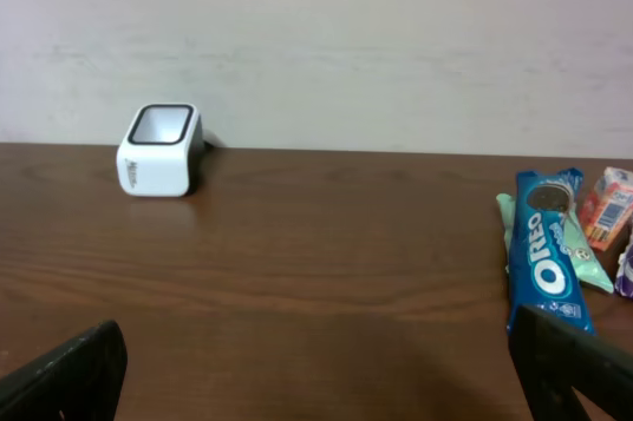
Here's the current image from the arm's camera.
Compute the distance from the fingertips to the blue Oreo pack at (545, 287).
0.281m
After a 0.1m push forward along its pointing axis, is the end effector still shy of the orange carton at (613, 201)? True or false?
True
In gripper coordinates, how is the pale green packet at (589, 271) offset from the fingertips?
0.250m right, 0.121m down and 0.213m forward
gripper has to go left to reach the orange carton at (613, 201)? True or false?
False
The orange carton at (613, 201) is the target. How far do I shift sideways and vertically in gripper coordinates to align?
0.302m right and 0.079m down
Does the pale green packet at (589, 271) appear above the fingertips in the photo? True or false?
True
